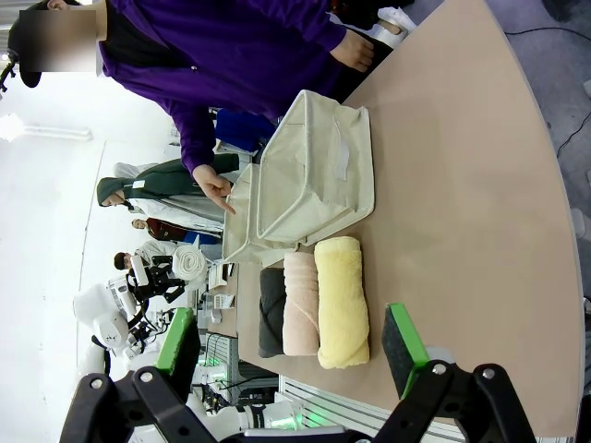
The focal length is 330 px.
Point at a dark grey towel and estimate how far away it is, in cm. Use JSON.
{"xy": [271, 306], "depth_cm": 77.0}
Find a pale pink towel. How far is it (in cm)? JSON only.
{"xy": [300, 316], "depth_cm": 64.0}
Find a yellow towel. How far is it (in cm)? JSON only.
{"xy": [343, 320], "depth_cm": 49.6}
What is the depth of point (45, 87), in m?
3.700
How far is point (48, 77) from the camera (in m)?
3.598
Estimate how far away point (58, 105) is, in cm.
408.6
